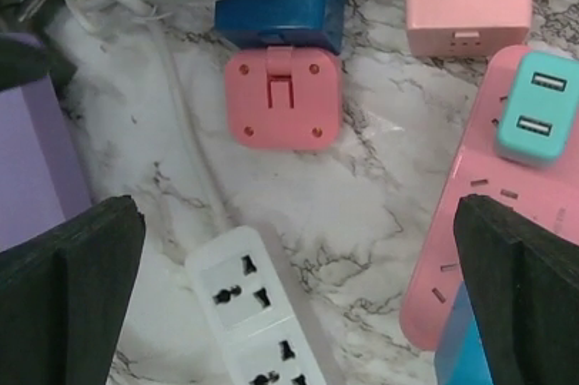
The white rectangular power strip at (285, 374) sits 18.2 cm from the gripper's fingertips.
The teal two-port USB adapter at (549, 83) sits 12.3 cm from the gripper's fingertips.
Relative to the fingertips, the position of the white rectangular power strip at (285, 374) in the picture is lower.
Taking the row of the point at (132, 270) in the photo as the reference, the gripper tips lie above it.
